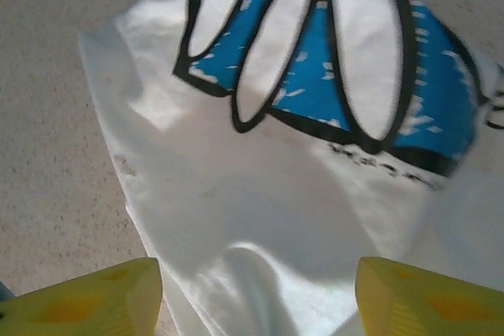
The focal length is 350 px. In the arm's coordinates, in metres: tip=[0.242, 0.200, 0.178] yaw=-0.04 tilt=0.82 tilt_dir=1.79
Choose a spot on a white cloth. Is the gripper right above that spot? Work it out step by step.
White cloth: at (292, 110)
Where the gripper would land: (303, 270)
Gap right in the picture ~ 0.000 m
Gap up in the picture ~ 0.080 m
Picture right, in the arm's axes = (cos(yaw), sin(yaw)) = (cos(-0.04), sin(-0.04)) = (0.999, -0.040)
Picture up, in the arm's axes = (-sin(yaw), cos(yaw)) = (0.040, 0.999)
Move = gap right * picture right + gap up * picture up = 0.000 * (0.999, -0.040) + 0.080 * (0.040, 0.999) = (0.003, 0.080) m
New position = tip + move = (0.242, 0.200) + (0.003, 0.080) = (0.245, 0.280) m
Distance to move = sqrt(0.003**2 + 0.080**2) = 0.080 m
Lined up (within 0.02 m)? 0.080 >= 0.02, so no
